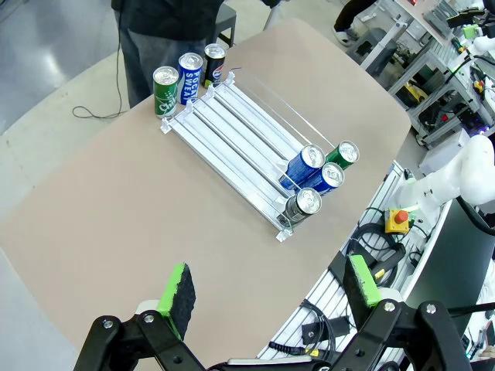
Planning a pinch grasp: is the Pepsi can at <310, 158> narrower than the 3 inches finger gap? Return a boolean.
true

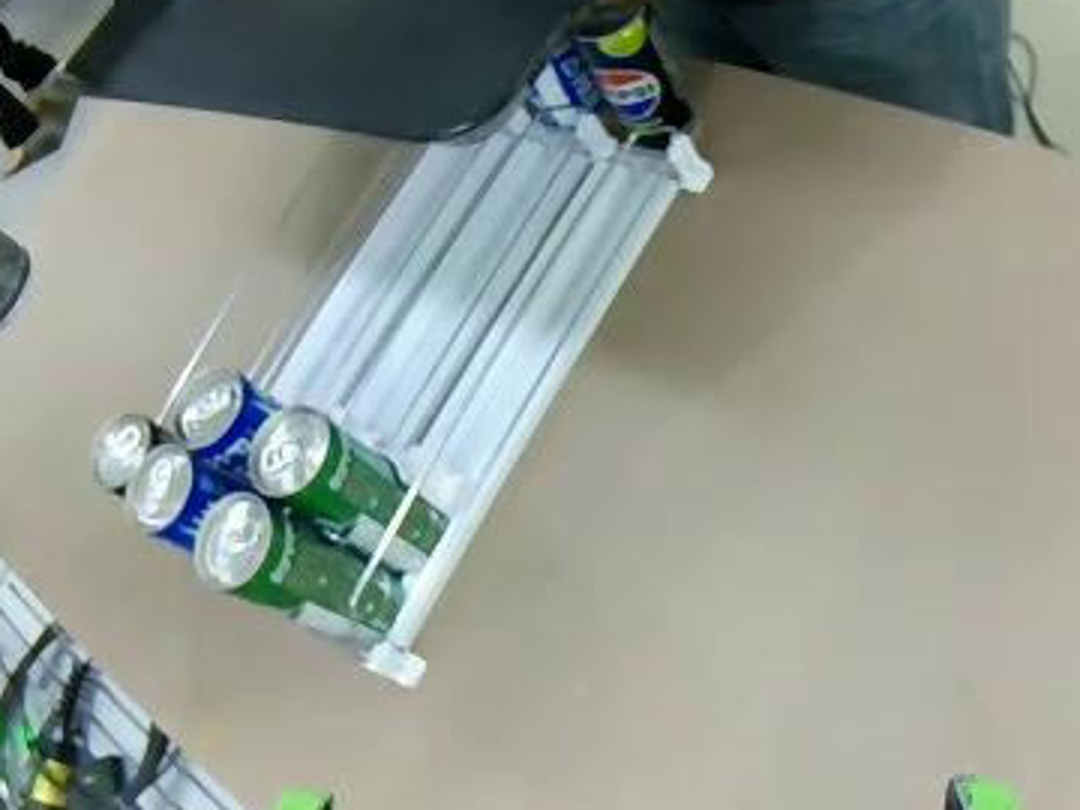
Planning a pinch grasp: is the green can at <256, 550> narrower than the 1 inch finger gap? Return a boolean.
false

